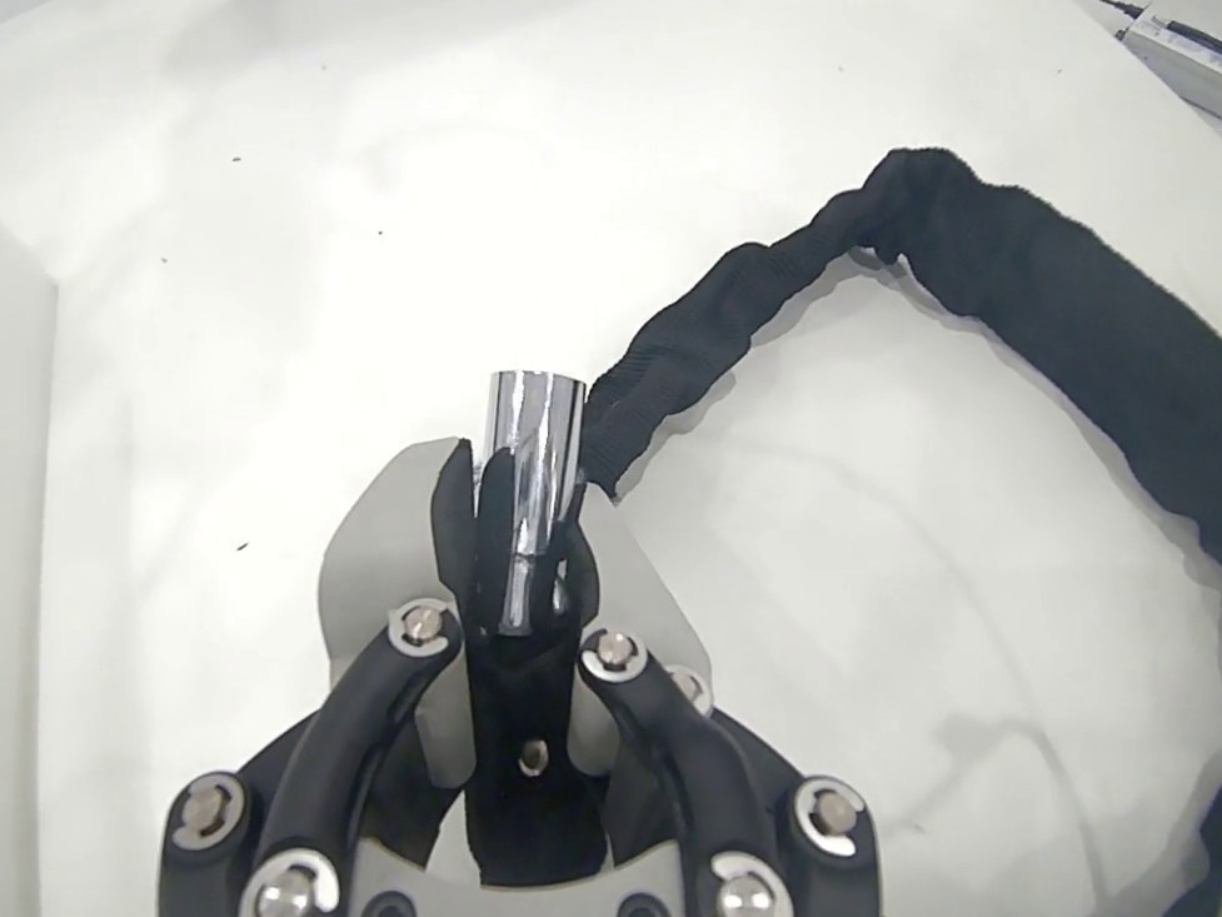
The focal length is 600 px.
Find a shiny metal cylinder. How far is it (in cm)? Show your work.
Position in the image: (534, 409)
Opposite edges: (511, 635), (540, 372)
Size in the image = √((540 − 511)² + (635 − 372)²) = 265 px
Actual size ≈ 5.1 cm
Depth = focal length × actual size ÷ size in the image = 600 × 5.1 ÷ 265 = 11.5 cm
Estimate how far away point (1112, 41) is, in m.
0.198
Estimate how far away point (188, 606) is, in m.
0.163
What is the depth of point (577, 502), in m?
0.117
